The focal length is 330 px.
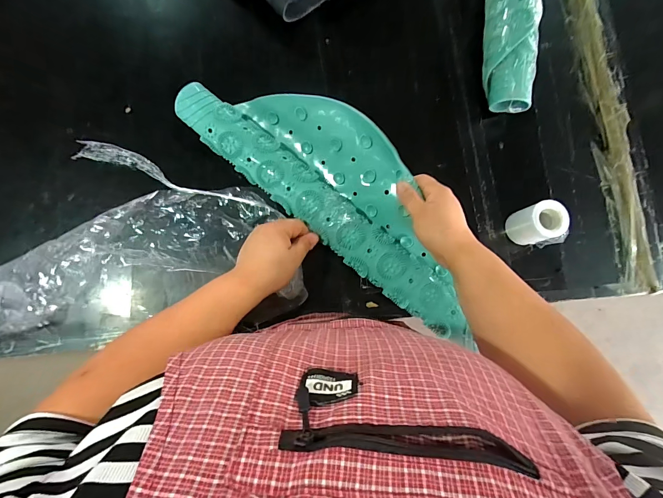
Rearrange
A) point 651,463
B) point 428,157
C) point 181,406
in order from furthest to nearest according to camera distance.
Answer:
point 428,157
point 651,463
point 181,406

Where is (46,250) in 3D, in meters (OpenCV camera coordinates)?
(-0.375, 0.003, 0.437)

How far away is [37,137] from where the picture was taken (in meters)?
0.486

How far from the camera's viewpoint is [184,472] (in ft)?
0.520

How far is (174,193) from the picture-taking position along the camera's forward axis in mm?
495

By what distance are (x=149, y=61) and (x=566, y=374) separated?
687 mm

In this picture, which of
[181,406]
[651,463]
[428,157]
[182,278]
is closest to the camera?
[181,406]

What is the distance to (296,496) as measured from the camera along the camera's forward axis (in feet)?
0.492

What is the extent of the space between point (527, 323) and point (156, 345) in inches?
14.25

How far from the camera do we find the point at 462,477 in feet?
0.538

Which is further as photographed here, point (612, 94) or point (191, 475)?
point (612, 94)

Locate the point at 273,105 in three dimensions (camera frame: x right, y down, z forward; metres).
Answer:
(-0.086, -0.213, 0.494)

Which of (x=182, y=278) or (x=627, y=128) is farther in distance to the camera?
(x=627, y=128)

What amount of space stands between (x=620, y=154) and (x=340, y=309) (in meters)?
0.548

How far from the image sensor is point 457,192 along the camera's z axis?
546 mm

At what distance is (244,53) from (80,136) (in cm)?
28.4

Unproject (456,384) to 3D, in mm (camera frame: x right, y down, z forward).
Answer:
(81, 89, 217)

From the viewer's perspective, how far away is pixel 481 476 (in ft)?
0.537

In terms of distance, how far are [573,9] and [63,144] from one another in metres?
0.897

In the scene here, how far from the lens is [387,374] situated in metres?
0.220

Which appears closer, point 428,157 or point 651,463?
point 651,463

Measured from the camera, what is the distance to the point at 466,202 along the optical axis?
21.27 inches

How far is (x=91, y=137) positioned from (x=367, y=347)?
523 millimetres
